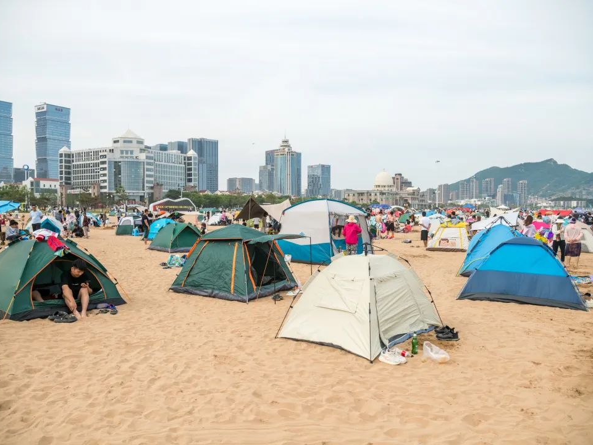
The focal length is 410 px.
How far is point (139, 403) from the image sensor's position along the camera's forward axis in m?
4.69

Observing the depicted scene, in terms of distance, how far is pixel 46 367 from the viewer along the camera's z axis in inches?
218

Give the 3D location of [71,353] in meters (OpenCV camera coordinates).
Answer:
(-3.36, 1.96, 6.07)

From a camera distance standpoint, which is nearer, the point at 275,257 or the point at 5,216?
the point at 275,257

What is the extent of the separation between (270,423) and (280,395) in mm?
601

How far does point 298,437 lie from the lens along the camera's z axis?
4081 mm

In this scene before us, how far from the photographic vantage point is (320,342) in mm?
6405

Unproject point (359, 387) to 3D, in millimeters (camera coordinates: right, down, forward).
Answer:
(792, 2089, 5116)

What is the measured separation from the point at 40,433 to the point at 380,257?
5214 millimetres

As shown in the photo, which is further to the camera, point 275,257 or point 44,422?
point 275,257

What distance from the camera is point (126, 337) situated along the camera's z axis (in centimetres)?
687

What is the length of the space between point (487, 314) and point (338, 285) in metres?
3.73

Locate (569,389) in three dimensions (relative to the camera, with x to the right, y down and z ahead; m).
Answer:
(3.43, 2.09, 5.09)

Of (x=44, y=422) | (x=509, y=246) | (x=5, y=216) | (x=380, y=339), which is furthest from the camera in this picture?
(x=5, y=216)

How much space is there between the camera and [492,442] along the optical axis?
4003mm

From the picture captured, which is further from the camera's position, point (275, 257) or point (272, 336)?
point (275, 257)

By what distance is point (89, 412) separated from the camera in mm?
4476

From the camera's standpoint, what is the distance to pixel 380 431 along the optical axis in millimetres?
4206

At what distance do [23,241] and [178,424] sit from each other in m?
6.14

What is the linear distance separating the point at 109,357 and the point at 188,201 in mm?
43592

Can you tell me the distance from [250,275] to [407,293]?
12.8 feet

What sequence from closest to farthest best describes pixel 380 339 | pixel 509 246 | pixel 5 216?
1. pixel 380 339
2. pixel 509 246
3. pixel 5 216

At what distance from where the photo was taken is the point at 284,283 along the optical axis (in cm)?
1038
